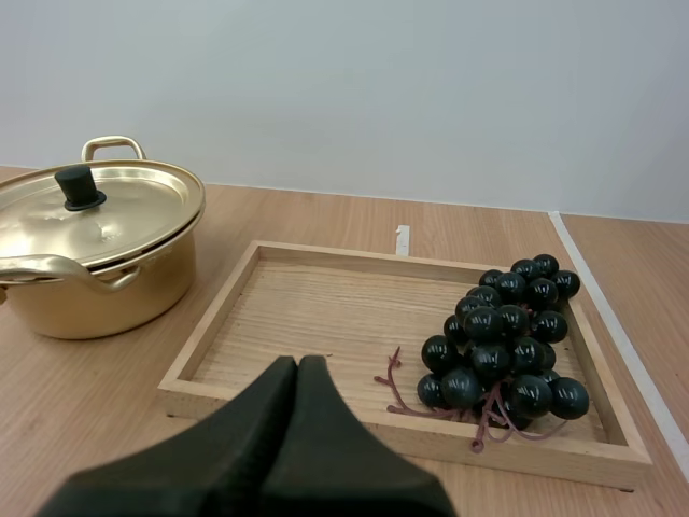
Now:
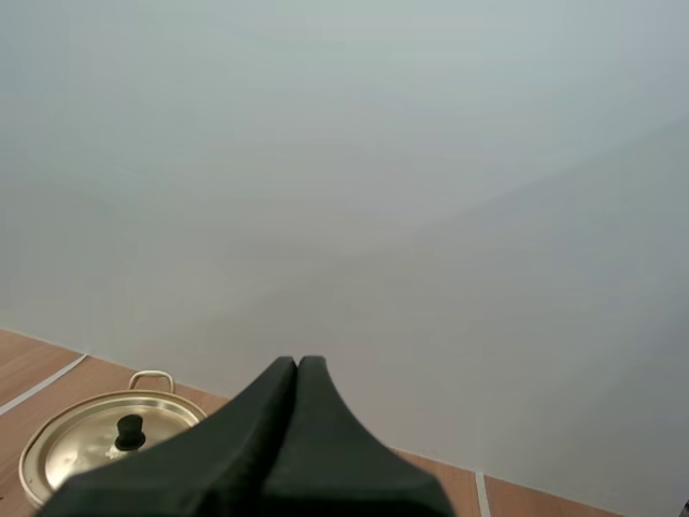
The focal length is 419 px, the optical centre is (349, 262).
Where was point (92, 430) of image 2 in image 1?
[33, 201]
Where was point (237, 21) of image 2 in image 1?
out of view
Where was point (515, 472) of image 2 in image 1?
[597, 207]
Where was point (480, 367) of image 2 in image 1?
[549, 66]
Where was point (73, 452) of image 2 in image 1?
[12, 222]
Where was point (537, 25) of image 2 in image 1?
out of view
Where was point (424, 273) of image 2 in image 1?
out of view
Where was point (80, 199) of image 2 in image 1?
out of view
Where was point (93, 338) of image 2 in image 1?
[54, 154]
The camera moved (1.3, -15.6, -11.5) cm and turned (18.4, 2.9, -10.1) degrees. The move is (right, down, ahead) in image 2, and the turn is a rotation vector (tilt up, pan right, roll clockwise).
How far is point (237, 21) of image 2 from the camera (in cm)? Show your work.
In image 1: out of view, so can't triangulate
Estimated depth: about 47.0 cm
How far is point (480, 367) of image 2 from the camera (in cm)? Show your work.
In image 1: (549, 66)
Lens distortion: small
Corrected for the turn = (549, 66) rotated by (-18.4, -2.9, 10.1) degrees = (526, 246)
Parallax in y = 246 - 367 = -121 px
Pixels from centre = 246 - 262 = -16 px
Depth = (focal length * move down - pixels from centre * move ahead) / parallax = (419 * (-15.6) - (-16) * (-11.5)) / (-121) = (-6536.4 - 184) / (-121) = -6720.4 / (-121) = 55.5 cm
